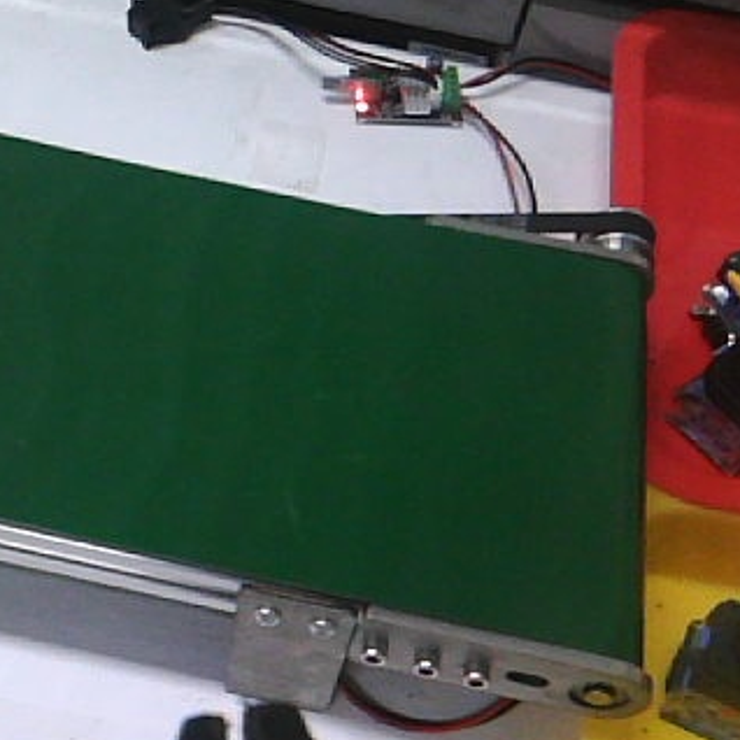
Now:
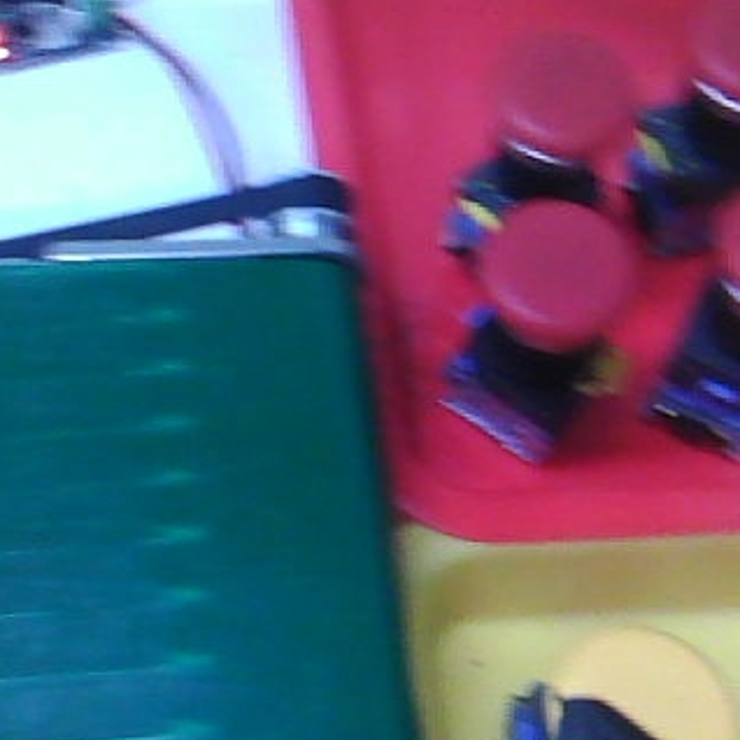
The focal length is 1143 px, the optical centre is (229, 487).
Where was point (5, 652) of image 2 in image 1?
[365, 454]
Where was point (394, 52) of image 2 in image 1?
[673, 174]
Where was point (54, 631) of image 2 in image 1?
[401, 450]
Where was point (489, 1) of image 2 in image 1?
out of view
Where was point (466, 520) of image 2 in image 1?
[688, 487]
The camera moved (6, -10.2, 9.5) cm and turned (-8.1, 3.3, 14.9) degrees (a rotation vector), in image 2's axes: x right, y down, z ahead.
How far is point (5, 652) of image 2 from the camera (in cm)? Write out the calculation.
Match in image 1: (365, 454)
Lens distortion: small
Corrected for the turn = (365, 454) rotated by (8.1, -3.3, -14.9) degrees = (267, 267)
Shift in y = 267 - 652 = -385 px
Pixels from centre = 267 - 487 = -220 px
Depth = (focal length * move down - pixels from centre * move ahead) / shift = (1143 * (-10.2) - (-220) * 9.5) / (-385) = (-11658.6 - (-2090)) / (-385) = -9568.6 / (-385) = 24.9 cm
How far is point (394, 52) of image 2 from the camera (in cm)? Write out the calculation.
Match in image 1: (673, 174)
Lens distortion: small
Corrected for the turn = (673, 174) rotated by (8.1, -3.3, -14.9) degrees = (503, -100)
Shift in y = -100 - 52 = -152 px
Pixels from centre = -100 - 487 = -587 px
Depth = (focal length * move down - pixels from centre * move ahead) / shift = (1143 * (-10.2) - (-587) * 9.5) / (-152) = (-11658.6 - (-5576.5)) / (-152) = -6082.1 / (-152) = 40.0 cm
